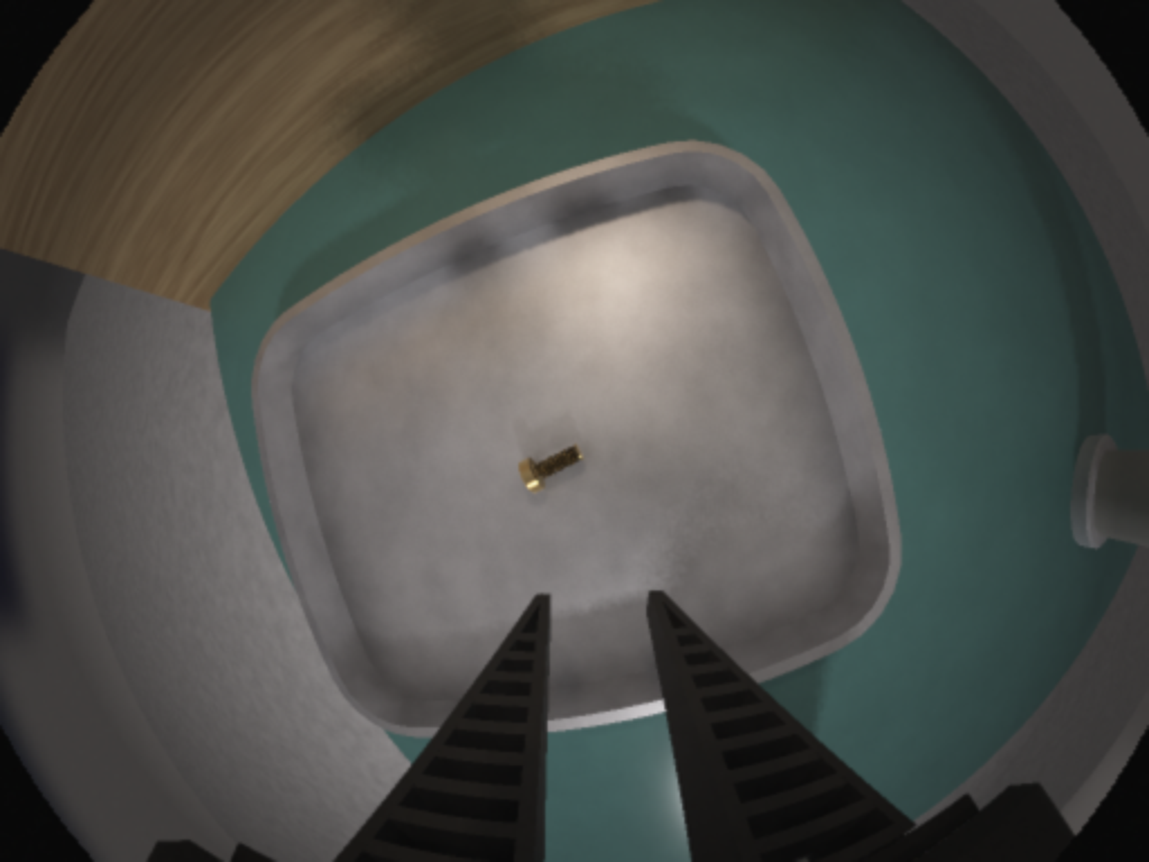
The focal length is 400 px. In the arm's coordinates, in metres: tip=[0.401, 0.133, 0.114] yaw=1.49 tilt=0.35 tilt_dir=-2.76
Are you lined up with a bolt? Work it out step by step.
Bolt: at (550, 465)
Where the gripper would land: (609, 557)
Gap right in the image: about -0.024 m
Gap up in the image: about 0.041 m
Image right, in the arm's axes = (cos(yaw), sin(yaw)) = (cos(1.49), sin(1.49)) = (0.081, 0.997)
Image up, in the arm's axes = (-sin(yaw), cos(yaw)) = (-0.997, 0.081)
Move = gap right * image right + gap up * image up = -0.024 * (0.081, 0.997) + 0.041 * (-0.997, 0.081) = (-0.043, -0.021) m
Target = tip + move = (0.401, 0.133) + (-0.043, -0.021) = (0.358, 0.112) m
Length of the move = sqrt((-0.043)^2 + (-0.021)^2) = 0.048 m
Lined up (within 0.02 m)? 0.048 >= 0.02, so no
